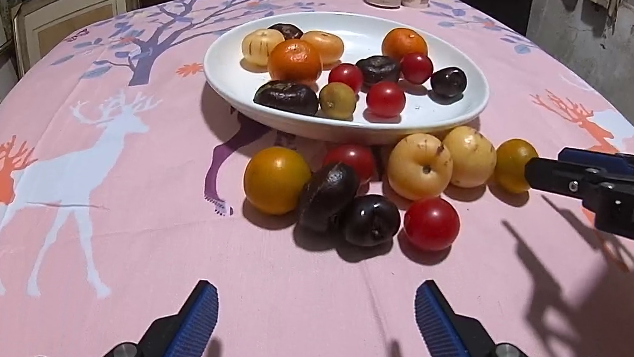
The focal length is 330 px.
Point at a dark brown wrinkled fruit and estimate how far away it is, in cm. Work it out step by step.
Pixel: (334, 186)
Edge pixels: (307, 228), (346, 163)
Size in pixels = √((346 − 307)² + (228 − 163)²) = 76 px
Actual size ≈ 3.8 cm
Distance = focal length × actual size ÷ size in pixels = 330 × 3.8 ÷ 76 = 16.5 cm
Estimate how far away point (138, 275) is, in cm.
15.6
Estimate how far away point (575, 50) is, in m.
1.11
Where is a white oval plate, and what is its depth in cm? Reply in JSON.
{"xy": [363, 33], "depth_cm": 35.5}
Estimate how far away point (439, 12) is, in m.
0.52
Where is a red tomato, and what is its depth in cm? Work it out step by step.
Pixel: (432, 222)
Edge pixels: (431, 197), (431, 251)
Size in pixels = 251 − 197 = 54 px
Actual size ≈ 2.8 cm
Distance = focal length × actual size ÷ size in pixels = 330 × 2.8 ÷ 54 = 17.1 cm
